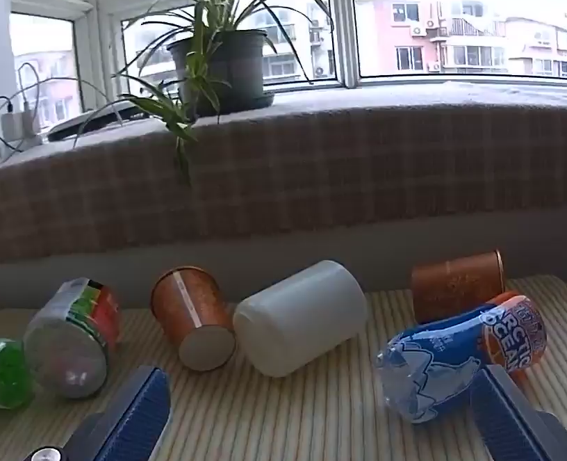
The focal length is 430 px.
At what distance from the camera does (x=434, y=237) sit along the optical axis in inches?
18.69

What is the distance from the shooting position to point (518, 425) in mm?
73

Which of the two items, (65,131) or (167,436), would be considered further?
(65,131)

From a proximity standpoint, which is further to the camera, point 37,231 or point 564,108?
point 37,231

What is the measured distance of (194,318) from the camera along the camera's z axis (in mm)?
342

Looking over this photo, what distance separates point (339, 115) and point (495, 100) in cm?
18.8

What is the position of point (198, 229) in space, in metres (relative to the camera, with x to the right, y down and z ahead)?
(-0.098, -0.002, 0.487)

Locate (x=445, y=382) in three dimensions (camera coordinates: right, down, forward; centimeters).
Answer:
(10.1, 9.5, 24.4)

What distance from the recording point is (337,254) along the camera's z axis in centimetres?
48.8

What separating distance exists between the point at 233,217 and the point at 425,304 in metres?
0.23

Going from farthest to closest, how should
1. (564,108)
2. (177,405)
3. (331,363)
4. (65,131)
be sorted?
(65,131) > (564,108) > (331,363) > (177,405)

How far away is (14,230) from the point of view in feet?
1.65

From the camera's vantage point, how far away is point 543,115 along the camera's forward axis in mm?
414

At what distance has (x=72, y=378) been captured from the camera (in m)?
0.32

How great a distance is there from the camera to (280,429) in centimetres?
28.3

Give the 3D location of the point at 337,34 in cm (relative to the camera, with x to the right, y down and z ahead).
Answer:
(13.9, -54.1, 108.7)

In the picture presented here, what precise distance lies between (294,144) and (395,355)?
26.0 cm

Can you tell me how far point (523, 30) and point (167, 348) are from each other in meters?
1.29

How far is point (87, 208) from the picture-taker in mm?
486

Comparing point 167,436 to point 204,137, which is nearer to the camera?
point 167,436

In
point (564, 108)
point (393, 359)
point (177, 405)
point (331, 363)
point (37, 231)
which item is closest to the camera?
point (393, 359)

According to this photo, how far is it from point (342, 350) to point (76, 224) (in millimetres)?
357

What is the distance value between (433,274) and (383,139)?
0.520 feet
